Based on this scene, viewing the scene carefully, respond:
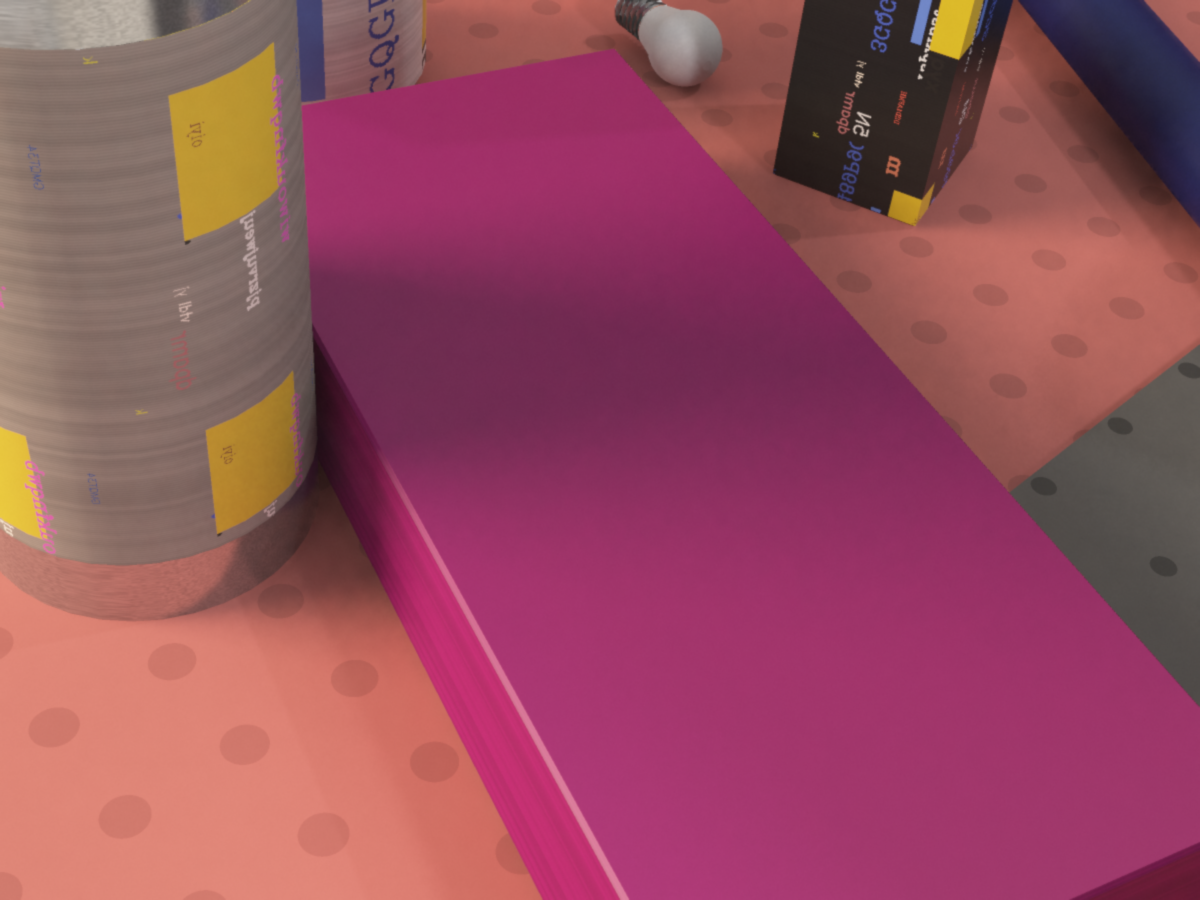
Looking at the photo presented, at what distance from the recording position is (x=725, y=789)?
242mm

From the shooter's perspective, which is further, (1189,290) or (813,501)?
(1189,290)

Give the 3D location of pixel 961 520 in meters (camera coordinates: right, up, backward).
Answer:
(0.062, -0.012, -0.286)

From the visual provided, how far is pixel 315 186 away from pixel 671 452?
3.98 inches

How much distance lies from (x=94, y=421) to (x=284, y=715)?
0.061 m

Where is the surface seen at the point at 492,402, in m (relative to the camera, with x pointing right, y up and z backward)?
(-0.019, 0.008, -0.297)

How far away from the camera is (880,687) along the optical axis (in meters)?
0.258

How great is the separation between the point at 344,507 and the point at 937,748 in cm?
12.6

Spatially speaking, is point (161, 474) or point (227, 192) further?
point (161, 474)

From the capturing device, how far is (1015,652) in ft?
0.870

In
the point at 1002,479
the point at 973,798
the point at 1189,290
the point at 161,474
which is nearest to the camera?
the point at 973,798

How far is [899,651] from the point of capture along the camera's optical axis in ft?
0.864

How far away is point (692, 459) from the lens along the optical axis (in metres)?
0.291

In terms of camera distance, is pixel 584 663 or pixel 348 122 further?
pixel 348 122

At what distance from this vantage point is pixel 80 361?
0.255 meters

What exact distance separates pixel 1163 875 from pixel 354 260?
18.2cm

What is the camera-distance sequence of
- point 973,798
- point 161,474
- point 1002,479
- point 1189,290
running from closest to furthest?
point 973,798, point 161,474, point 1002,479, point 1189,290

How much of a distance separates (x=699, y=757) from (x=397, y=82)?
0.225m

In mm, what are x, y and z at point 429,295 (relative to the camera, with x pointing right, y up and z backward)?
(-32, 29, -318)

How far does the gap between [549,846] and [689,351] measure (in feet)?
0.333

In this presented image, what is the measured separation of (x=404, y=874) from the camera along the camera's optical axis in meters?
0.266

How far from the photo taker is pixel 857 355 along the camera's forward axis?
0.315 m

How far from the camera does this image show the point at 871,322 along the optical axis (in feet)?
1.238
